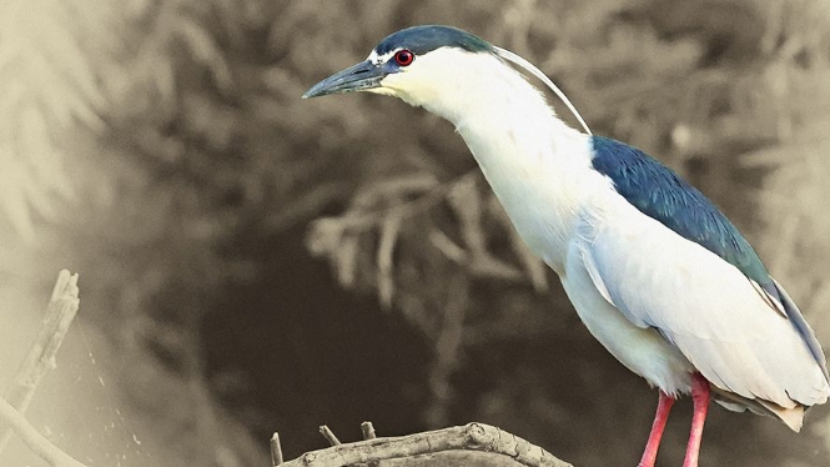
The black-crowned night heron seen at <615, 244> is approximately 5.2 in in width.
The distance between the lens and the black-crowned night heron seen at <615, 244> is 51.8 in.
